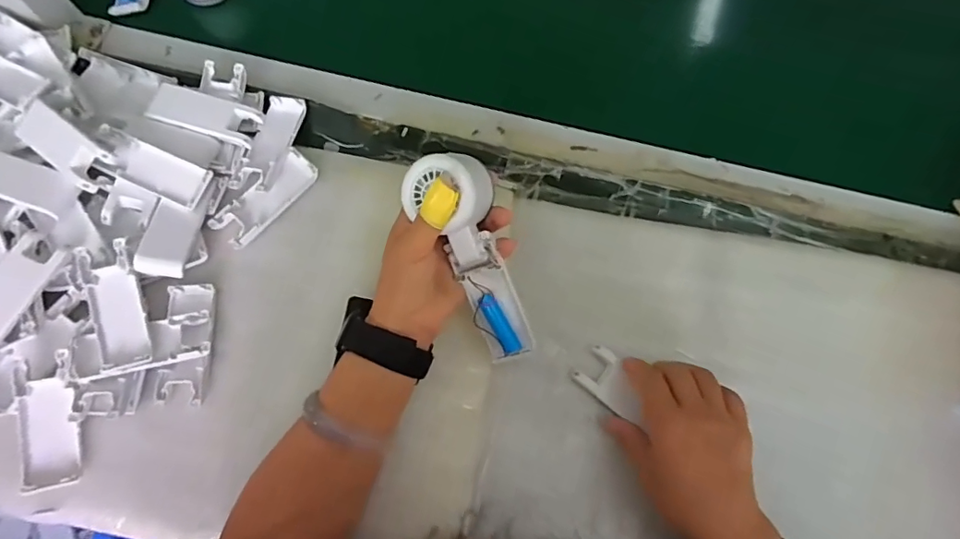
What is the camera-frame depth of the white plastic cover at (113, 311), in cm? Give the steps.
Edges: (114, 240), (141, 361)
True size across the line of sight ≈ 10.2 cm
Size in the image = sqrt((141 - 114)^2 + (361 - 240)^2) = 124 px
Focal length ≈ 510 px
Distance = focal length * true size / size in the image = 510 * 10.2 / 124 = 42.0 cm
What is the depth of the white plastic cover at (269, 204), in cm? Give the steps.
Edges: (211, 229), (299, 152)
True size across the line of sight ≈ 10.9 cm
Size in the image = sqrt((299 - 211)^2 + (229 - 152)^2) = 117 px
Distance = focal length * true size / size in the image = 510 * 10.9 / 117 = 47.5 cm
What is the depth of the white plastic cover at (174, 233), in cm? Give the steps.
Edges: (134, 270), (205, 202)
True size across the line of sight ≈ 8.4 cm
Size in the image = sqrt((205 - 134)^2 + (270 - 202)^2) = 98 px
Distance = focal length * true size / size in the image = 510 * 8.4 / 98 = 43.7 cm
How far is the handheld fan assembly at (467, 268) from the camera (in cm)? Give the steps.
Edges: (444, 152), (495, 359)
True size across the line of sight ≈ 16.0 cm
Size in the image = sqrt((495 - 444)^2 + (359 - 152)^2) = 213 px
Distance = focal length * true size / size in the image = 510 * 16.0 / 213 = 38.3 cm
